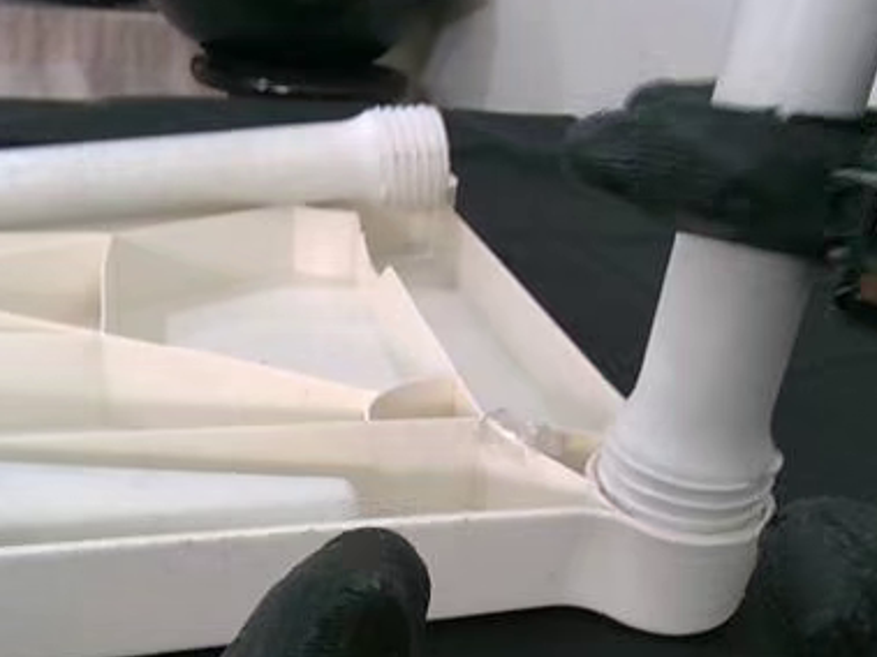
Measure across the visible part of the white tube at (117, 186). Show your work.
True size ≈ 3.6 cm
Edge pixels: (115, 141), (119, 219)
Apparent size = sqrt((119 - 115)^2 + (219 - 141)^2) = 78 px
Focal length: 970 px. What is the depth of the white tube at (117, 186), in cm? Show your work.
Depth = focal length * true size / apparent size = 970 * 3.6 / 78 = 44.8 cm
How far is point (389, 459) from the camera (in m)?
0.275
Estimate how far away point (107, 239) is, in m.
0.405
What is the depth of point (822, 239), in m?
0.222
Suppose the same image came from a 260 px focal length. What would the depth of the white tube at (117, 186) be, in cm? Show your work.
Depth = focal length * true size / apparent size = 260 * 3.6 / 78 = 12.0 cm
